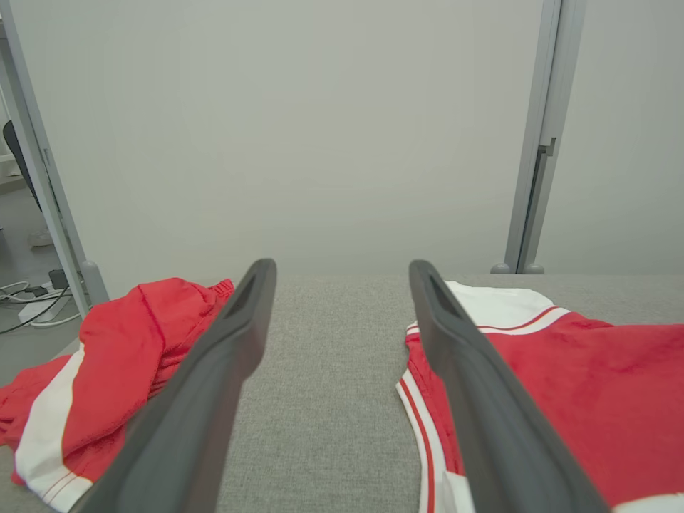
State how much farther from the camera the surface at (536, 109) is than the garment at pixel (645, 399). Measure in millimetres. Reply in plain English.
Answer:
In this image, the surface at (536, 109) is behind the garment at pixel (645, 399) by roughly 372 mm.
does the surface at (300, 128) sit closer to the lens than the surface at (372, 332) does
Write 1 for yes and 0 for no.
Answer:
0
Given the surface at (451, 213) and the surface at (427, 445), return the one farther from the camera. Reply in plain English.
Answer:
In terms of distance to the camera, between the surface at (451, 213) and the surface at (427, 445) the larger belongs to the surface at (451, 213).
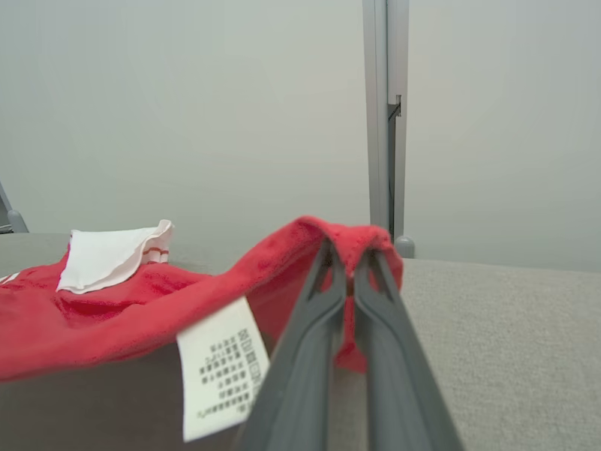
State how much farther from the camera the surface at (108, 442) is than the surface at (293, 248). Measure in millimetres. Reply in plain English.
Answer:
In this image, the surface at (108, 442) is behind the surface at (293, 248) by roughly 118 mm.
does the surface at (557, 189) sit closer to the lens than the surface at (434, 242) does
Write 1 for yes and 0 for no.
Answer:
1
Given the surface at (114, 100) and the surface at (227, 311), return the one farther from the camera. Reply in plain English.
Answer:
In terms of distance to the camera, between the surface at (114, 100) and the surface at (227, 311) the larger belongs to the surface at (114, 100).
